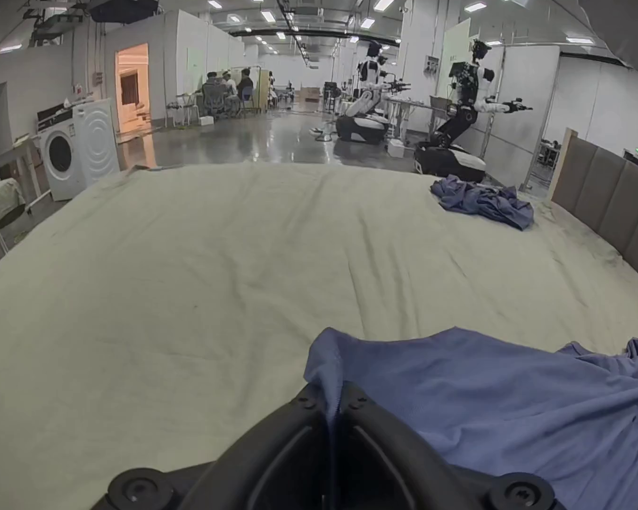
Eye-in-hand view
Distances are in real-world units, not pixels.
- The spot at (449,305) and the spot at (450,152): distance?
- approx 94.6 inches
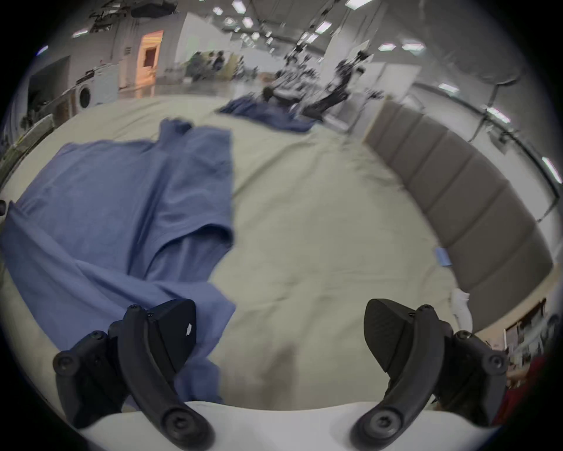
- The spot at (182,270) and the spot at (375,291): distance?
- approx 9.9 inches
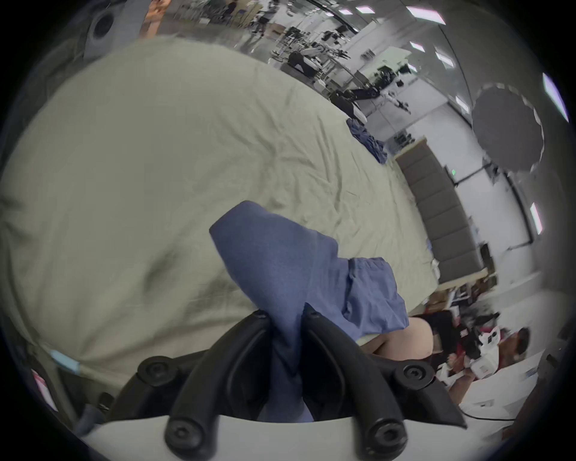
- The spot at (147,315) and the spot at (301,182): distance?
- approx 14.1 inches
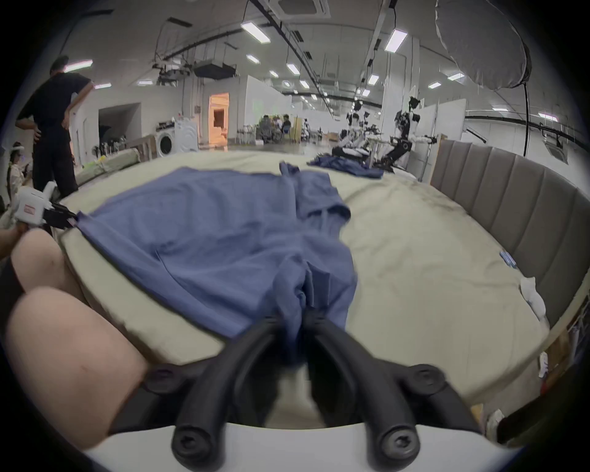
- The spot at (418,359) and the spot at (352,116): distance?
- approx 170.7 inches
